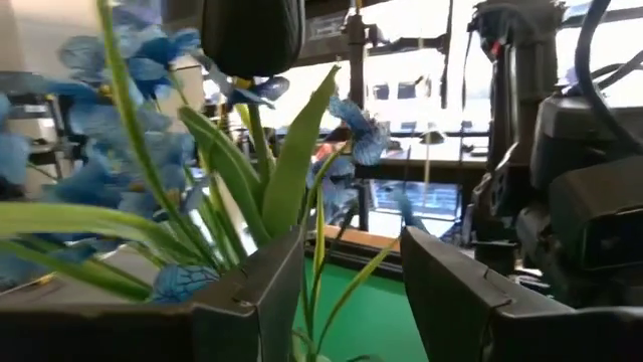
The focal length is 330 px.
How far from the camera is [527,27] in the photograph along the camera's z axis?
1.053 ft

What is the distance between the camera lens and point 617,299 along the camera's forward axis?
164mm

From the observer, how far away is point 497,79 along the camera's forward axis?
0.404 metres

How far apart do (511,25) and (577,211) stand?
251mm

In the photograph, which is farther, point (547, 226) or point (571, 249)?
point (547, 226)

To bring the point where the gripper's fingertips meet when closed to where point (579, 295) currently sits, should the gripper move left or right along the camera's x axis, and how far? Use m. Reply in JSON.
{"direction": "right", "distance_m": 0.130}

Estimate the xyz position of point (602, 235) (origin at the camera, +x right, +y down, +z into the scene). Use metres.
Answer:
(0.136, 0.025, 0.157)

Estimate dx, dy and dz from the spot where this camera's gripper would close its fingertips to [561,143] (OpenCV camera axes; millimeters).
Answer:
(142, -45, 97)

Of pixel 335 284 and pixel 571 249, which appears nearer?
pixel 571 249

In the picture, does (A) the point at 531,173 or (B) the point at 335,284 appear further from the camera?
(B) the point at 335,284

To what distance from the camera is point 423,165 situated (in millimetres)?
823

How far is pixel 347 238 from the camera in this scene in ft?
2.223

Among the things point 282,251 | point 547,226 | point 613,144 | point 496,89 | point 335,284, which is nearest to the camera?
point 282,251

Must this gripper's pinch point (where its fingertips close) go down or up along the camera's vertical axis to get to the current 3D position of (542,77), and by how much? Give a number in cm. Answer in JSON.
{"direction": "up", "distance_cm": 12.1}

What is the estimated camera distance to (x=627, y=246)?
158 millimetres

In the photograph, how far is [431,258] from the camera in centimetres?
8.2

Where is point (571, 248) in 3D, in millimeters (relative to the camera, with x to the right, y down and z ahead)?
(134, 35, 175)

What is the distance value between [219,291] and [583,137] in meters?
0.232

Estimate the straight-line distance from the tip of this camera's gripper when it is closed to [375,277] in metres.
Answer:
0.462

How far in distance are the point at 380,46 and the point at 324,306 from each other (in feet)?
2.578

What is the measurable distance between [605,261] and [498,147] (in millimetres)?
269

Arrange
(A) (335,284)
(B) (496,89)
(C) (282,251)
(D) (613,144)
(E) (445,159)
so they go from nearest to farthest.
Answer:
(C) (282,251)
(D) (613,144)
(B) (496,89)
(A) (335,284)
(E) (445,159)

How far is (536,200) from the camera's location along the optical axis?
10.64 inches

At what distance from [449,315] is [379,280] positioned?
1.589 ft

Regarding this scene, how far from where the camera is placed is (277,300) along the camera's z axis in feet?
0.228

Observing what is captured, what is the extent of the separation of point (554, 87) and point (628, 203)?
0.201 meters

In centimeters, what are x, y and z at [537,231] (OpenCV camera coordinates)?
(15.5, 3.5, 23.6)
